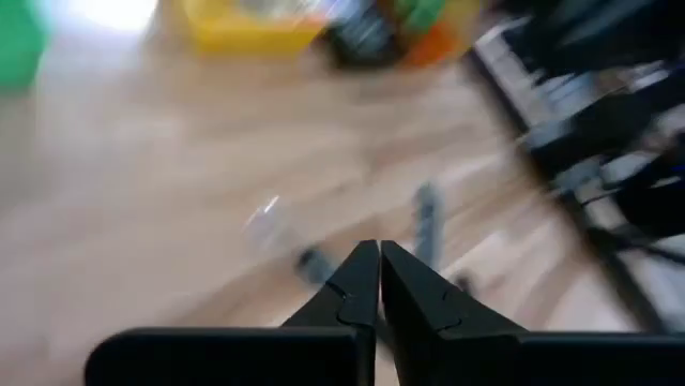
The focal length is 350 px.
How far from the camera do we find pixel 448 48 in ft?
1.771

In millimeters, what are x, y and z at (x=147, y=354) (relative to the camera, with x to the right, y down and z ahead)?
(-20, 16, 35)

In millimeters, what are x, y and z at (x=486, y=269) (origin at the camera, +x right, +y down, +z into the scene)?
(174, 90, 425)

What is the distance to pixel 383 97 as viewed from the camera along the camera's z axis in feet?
1.531

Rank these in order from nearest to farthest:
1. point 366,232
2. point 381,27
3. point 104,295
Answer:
point 104,295
point 366,232
point 381,27

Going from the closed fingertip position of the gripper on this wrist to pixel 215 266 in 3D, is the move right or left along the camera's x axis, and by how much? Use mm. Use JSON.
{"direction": "left", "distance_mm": 108}

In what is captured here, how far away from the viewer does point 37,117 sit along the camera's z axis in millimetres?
242

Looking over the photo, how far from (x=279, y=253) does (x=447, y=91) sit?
41.5 centimetres

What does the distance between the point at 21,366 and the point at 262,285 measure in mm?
142

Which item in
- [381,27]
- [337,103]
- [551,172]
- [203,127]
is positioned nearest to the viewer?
[203,127]

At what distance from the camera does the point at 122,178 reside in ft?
0.834

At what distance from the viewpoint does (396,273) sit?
79 mm

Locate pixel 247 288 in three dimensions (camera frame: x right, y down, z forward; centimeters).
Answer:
(-7.5, 7.2, 26.7)

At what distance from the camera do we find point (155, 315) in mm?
229

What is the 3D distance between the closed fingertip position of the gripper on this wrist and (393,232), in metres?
0.266

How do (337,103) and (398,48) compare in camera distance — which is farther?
(398,48)

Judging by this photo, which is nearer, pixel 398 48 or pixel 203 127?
pixel 203 127

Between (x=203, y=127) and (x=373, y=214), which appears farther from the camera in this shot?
(x=373, y=214)

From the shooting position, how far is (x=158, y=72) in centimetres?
30.7

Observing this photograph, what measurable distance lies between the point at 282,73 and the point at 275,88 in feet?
0.085

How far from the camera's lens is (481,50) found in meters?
0.680

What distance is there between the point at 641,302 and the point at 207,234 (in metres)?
0.698

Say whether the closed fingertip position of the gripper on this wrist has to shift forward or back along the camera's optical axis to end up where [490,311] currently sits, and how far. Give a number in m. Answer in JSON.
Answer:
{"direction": "back", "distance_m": 0.047}

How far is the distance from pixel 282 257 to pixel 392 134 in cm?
22.8

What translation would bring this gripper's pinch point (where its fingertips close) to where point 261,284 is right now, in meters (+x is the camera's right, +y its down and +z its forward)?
(-0.076, 0.051, 0.165)

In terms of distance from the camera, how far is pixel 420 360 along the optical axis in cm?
6.3
